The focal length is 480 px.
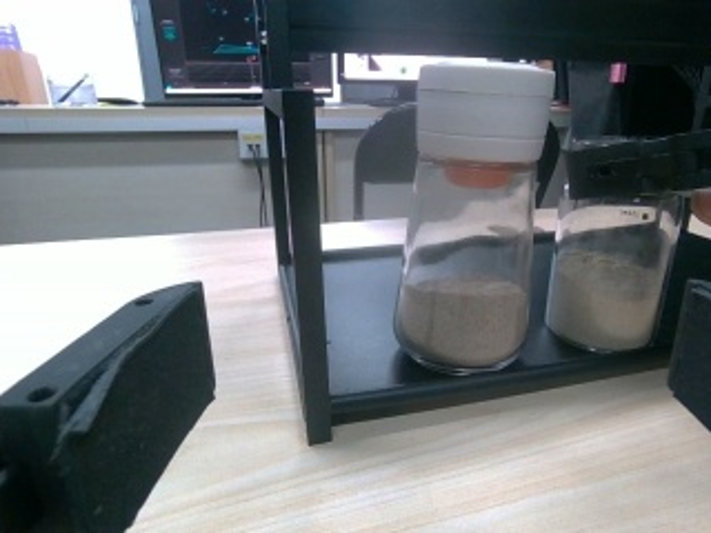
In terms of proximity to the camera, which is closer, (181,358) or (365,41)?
(181,358)

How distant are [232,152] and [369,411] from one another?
146.7 centimetres

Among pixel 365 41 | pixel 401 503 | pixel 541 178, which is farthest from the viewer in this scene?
pixel 541 178

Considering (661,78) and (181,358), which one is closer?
(181,358)

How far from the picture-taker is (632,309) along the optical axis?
0.857 ft

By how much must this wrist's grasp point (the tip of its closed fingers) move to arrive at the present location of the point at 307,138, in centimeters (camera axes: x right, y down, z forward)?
(-3.7, -5.4, 7.0)

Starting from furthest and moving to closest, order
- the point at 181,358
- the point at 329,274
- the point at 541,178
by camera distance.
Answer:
the point at 541,178, the point at 329,274, the point at 181,358

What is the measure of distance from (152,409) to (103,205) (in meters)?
1.670

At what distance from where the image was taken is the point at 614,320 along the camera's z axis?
265 millimetres

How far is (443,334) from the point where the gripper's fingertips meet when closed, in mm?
144

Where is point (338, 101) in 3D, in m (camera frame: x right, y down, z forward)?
(-0.062, -0.657, 1.922)

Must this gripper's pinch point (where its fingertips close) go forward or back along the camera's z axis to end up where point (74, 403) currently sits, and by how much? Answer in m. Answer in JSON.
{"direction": "back", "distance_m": 0.050}

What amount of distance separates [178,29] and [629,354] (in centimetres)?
191.2

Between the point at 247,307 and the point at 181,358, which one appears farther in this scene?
the point at 247,307

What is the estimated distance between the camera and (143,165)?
154.2 cm

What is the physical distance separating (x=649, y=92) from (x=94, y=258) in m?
1.571

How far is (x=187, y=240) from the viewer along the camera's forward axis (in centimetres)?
53.7

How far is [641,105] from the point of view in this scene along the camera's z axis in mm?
1428

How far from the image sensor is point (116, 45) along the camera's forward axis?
1.899 m

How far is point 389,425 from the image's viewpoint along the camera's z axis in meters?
0.236

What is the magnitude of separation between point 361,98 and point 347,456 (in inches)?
73.67

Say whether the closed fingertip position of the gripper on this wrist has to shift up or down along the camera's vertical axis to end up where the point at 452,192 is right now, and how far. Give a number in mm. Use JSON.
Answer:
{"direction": "up", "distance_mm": 43}

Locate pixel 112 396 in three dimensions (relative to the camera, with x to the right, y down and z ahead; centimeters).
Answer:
(-3.2, 1.7, 6.6)

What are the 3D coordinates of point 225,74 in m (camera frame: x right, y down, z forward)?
(-0.481, -0.717, 1.834)

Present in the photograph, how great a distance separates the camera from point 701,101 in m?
0.455

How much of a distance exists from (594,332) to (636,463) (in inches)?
3.33

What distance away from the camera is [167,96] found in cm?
182.2
